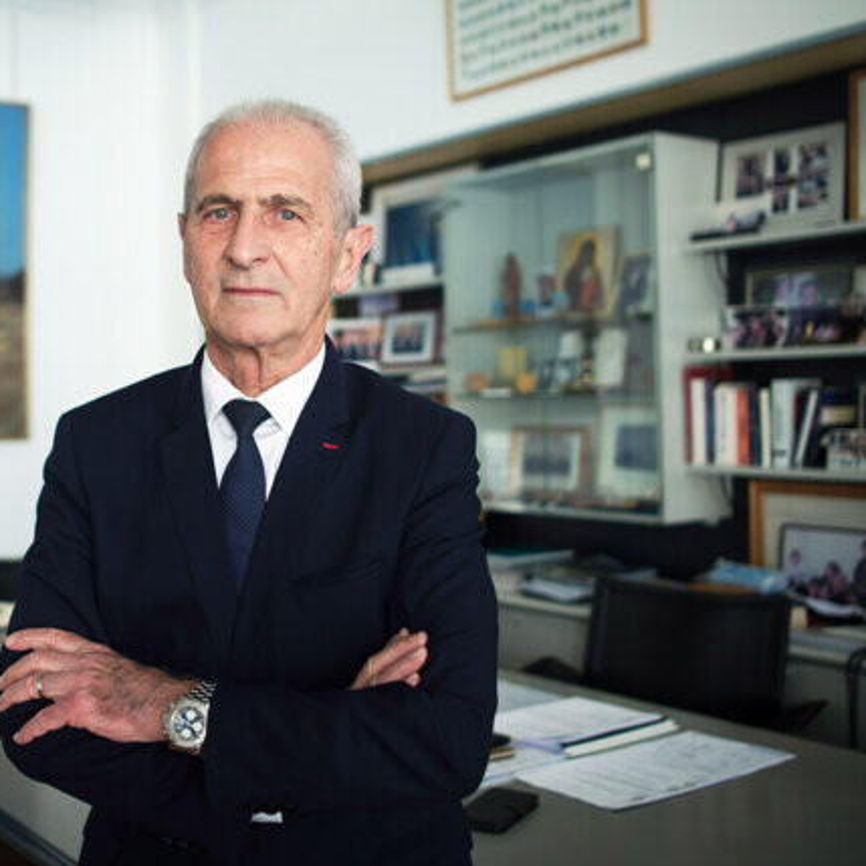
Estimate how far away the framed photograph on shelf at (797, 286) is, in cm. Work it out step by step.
Edges: (744, 289), (851, 284)
True span ≈ 35.3 cm
Apparent span = sqrt((851 - 744)^2 + (289 - 284)^2) = 107 px
Focal length ≈ 1100 px
Distance from the camera = focal length * true span / apparent span = 1100 * 35.3 / 107 = 362.9 cm
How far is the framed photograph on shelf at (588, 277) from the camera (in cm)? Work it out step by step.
Edges: (593, 228), (594, 318)
True span ≈ 32.7 cm
Apparent span = sqrt((594 - 593)^2 + (318 - 228)^2) = 90 px
Distance from the camera = focal length * true span / apparent span = 1100 * 32.7 / 90 = 399.7 cm
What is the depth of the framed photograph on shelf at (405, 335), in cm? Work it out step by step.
Edges: (382, 338), (437, 338)
True span ≈ 24.4 cm
Apparent span = 437 - 382 = 55 px
Distance from the camera = focal length * true span / apparent span = 1100 * 24.4 / 55 = 488.0 cm
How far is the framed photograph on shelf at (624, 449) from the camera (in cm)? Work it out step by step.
Edges: (628, 406), (628, 503)
True span ≈ 34.2 cm
Apparent span = 503 - 406 = 97 px
Distance from the camera = focal length * true span / apparent span = 1100 * 34.2 / 97 = 387.8 cm
